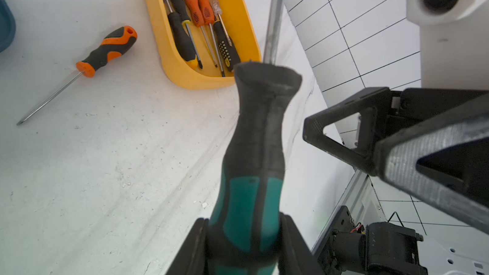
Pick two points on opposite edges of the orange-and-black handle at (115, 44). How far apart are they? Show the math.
Physical span ~ 7.9 cm
Endpoints: (83, 72), (133, 29)
Apparent span = sqrt((133 - 83)**2 + (72 - 29)**2) = 66 px
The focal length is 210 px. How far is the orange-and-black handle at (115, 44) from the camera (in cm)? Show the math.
Distance from the camera = focal length * physical span / apparent span = 210 * 7.9 / 66 = 25.1 cm
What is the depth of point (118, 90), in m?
0.26
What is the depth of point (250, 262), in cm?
6.9
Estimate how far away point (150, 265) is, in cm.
22.8
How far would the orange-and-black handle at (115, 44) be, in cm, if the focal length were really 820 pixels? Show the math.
Distance from the camera = focal length * physical span / apparent span = 820 * 7.9 / 66 = 98.2 cm
